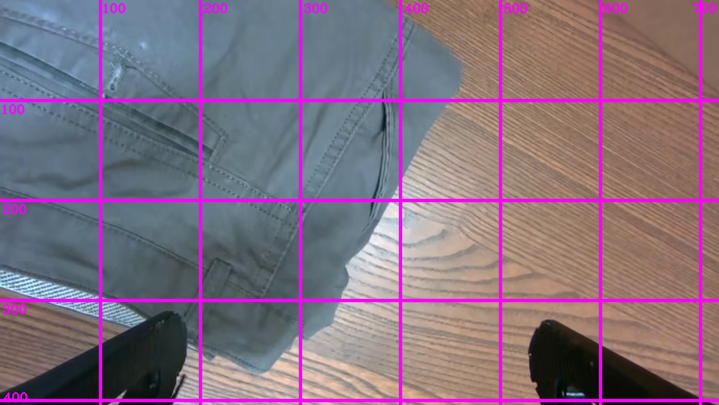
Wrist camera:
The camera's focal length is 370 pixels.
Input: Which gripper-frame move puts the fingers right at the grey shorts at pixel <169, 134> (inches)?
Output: left 4.3, up 0.6, forward 5.2
